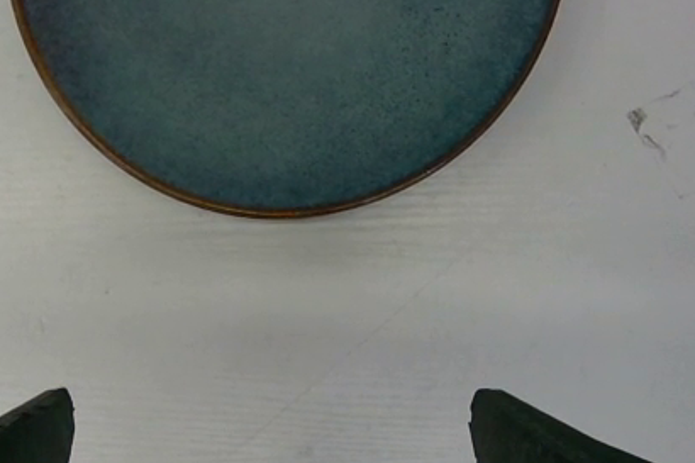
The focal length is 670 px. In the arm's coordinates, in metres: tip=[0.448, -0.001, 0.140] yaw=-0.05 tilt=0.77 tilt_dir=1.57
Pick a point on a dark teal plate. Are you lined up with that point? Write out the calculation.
Dark teal plate: at (277, 53)
Going straight down, the gripper lands at: (287, 330)
Gap right in the image ≈ -0.003 m
Gap up in the image ≈ 0.117 m
Image right, in the arm's axes = (cos(yaw), sin(yaw)) = (cos(-0.05), sin(-0.05)) = (0.999, -0.050)
Image up, in the arm's axes = (-sin(yaw), cos(yaw)) = (0.050, 0.999)
Move = gap right · image right + gap up · image up = -0.003 · (0.999, -0.050) + 0.117 · (0.050, 0.999) = (0.003, 0.117) m
New position = tip + move = (0.448, -0.001) + (0.003, 0.117) = (0.451, 0.116) m
Length of the move = √(0.003² + 0.117²) = 0.117 m
Lined up (within 0.02 m)? 0.117 ≥ 0.02, so no
